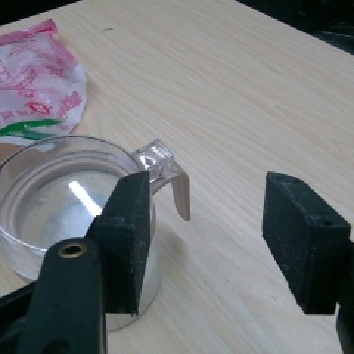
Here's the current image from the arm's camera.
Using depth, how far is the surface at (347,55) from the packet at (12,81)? around 0.42 m
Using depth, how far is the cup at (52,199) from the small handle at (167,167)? around 0.07 m
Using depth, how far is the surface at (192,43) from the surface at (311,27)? around 1.46 m
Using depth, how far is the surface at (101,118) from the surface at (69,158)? around 0.17 m
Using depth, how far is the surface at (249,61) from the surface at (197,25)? around 0.11 m
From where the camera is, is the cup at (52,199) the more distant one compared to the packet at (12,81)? no
